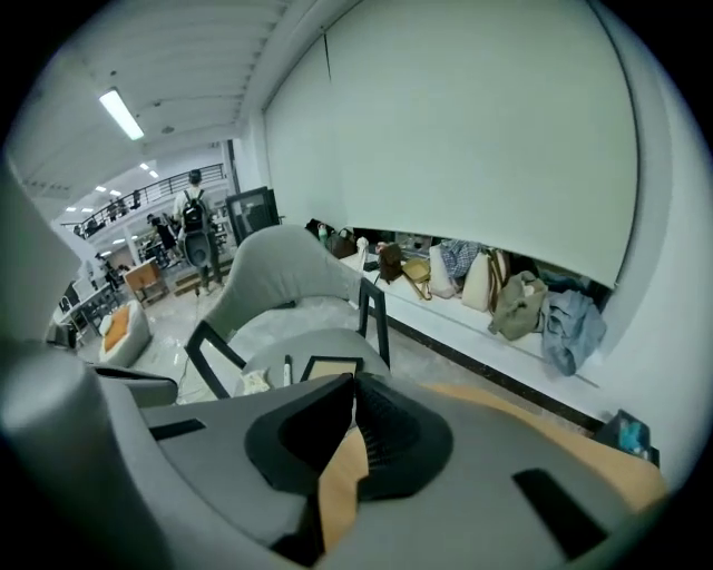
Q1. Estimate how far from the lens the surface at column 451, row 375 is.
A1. I'd say 80.0 centimeters.

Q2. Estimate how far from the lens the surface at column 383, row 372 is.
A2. I'd say 41.0 centimeters.

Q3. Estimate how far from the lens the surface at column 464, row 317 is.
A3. I'd say 70.6 centimeters.

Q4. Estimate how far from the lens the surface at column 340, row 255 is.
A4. I'd say 139.5 centimeters.

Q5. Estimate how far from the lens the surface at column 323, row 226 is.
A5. I'd say 145.2 centimeters.

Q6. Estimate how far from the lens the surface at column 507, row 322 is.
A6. I'd say 49.5 centimeters.

